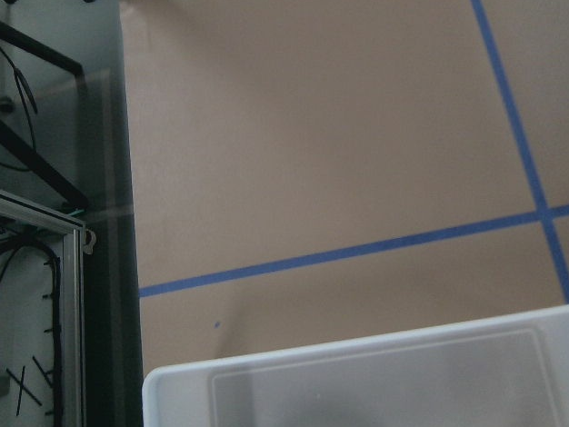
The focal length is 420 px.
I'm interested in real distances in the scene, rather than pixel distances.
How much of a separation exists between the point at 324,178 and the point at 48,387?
3.909ft

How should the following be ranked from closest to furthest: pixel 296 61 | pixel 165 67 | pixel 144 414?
1. pixel 144 414
2. pixel 296 61
3. pixel 165 67

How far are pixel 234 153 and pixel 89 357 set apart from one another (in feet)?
3.650

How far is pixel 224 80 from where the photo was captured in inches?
18.87

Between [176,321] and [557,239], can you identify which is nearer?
[557,239]

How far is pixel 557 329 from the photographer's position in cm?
35.2

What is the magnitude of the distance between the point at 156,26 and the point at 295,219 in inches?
11.85

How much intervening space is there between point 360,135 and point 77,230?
3.814 feet

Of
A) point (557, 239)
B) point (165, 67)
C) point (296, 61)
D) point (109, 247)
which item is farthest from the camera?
point (109, 247)

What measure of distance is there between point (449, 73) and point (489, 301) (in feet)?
0.749

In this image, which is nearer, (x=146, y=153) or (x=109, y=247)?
(x=146, y=153)

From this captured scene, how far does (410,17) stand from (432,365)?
0.353m

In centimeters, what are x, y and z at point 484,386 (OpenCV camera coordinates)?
(16.8, 14.6, 35.5)

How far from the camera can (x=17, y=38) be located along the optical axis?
51.62 inches

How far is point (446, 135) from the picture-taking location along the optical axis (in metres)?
0.416

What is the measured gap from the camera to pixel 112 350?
1279 mm

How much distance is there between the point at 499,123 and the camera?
1.340 ft

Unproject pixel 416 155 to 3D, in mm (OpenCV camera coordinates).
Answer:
(130, -57, 416)

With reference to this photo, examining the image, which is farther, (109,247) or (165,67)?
(109,247)

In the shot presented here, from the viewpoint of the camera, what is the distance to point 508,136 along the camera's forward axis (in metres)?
0.404

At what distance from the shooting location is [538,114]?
1.324 feet

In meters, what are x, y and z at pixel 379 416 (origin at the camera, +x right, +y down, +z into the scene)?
(0.082, 0.176, 0.365)

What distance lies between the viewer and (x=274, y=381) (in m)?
0.389
